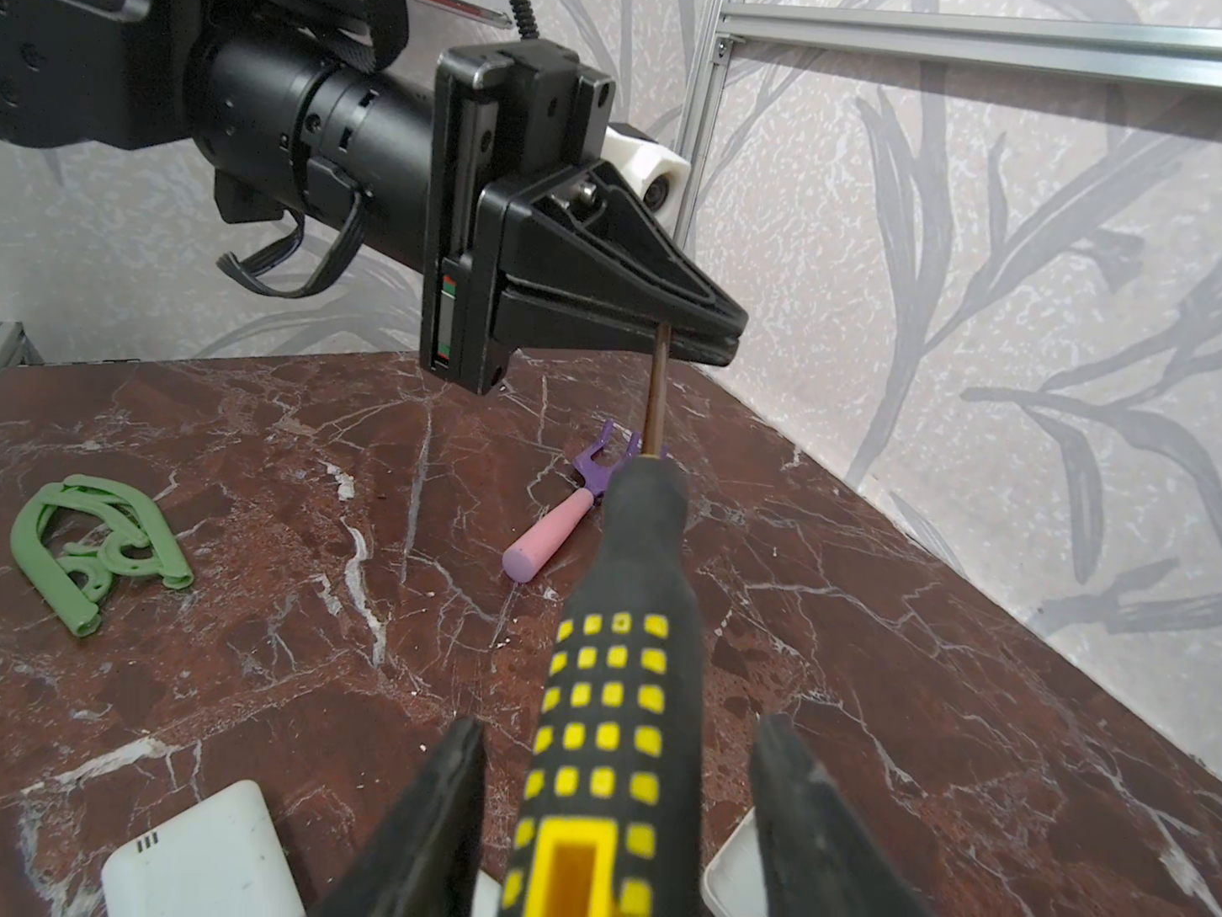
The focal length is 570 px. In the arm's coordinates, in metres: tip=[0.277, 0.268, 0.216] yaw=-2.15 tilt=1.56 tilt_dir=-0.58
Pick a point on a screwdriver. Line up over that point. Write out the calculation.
Screwdriver: pixel (616, 675)
Where the gripper would land: (604, 741)
Gap right in the picture ≈ -0.001 m
Gap up in the picture ≈ -0.003 m
Picture right, in the arm's axes = (cos(yaw), sin(yaw)) = (cos(-2.15), sin(-2.15)) = (-0.547, -0.837)
Picture up, in the arm's axes = (-sin(yaw), cos(yaw)) = (0.837, -0.547)
Move = gap right × picture right + gap up × picture up = -0.001 × (-0.547, -0.837) + (-0.003) × (0.837, -0.547) = (-0.002, 0.002) m
New position = tip + move = (0.277, 0.268) + (-0.002, 0.002) = (0.275, 0.270) m
Distance to move = √((-0.002)² + 0.002²) = 0.003 m
Lined up before moving (within 0.02 m)? 0.003 < 0.02, so yes
